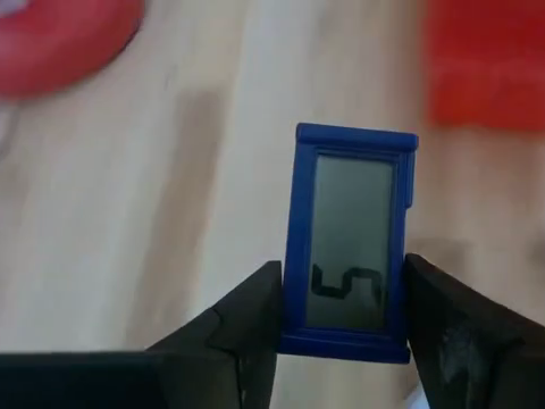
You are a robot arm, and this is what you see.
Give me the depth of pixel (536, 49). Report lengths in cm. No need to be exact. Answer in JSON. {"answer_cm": 20}
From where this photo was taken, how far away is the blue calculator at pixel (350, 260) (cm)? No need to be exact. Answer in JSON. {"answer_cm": 10}
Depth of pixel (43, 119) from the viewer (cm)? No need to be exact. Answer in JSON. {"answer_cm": 23}
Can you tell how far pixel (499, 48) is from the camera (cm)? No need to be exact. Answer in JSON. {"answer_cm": 21}
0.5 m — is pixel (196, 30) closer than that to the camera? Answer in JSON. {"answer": true}
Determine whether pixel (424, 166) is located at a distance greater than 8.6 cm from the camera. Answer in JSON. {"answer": true}
